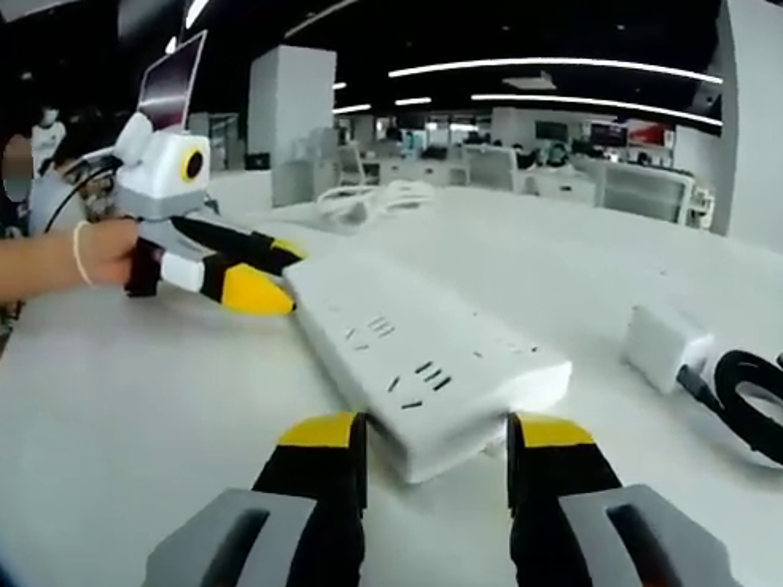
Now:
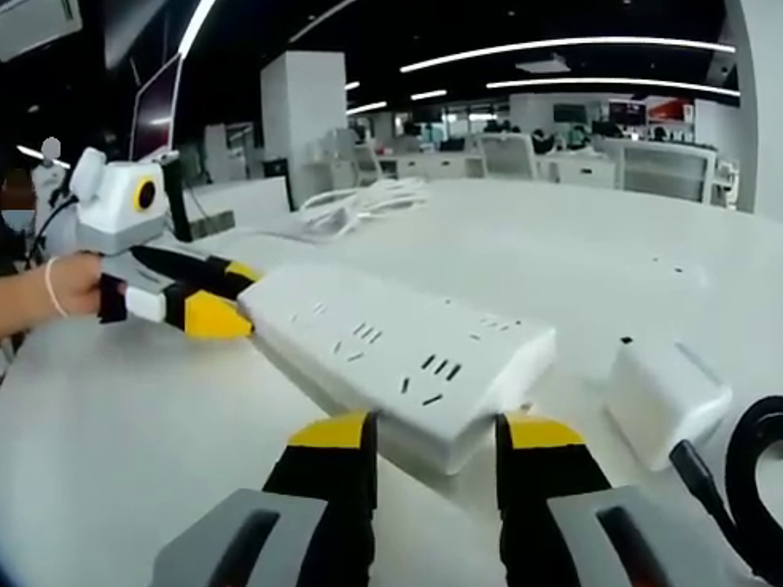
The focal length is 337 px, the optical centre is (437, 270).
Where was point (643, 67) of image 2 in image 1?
[629, 91]
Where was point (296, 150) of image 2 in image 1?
[280, 145]
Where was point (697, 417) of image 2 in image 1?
[693, 348]
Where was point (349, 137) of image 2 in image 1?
[333, 137]
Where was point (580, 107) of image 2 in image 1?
[561, 125]
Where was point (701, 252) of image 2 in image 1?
[678, 263]
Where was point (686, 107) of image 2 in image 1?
[667, 133]
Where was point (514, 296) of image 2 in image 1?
[537, 284]
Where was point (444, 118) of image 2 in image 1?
[426, 126]
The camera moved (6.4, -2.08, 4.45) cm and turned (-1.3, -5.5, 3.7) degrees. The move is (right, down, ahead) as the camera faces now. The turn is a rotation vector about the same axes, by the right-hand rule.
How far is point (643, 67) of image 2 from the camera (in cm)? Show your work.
Same point in image 1: (629, 91)
Lens distortion: too large to triangulate
Depth by eye: about 351.6 cm
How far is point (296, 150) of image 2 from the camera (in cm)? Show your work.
Same point in image 1: (280, 145)
Lens distortion: too large to triangulate
Depth by eye: about 403.1 cm
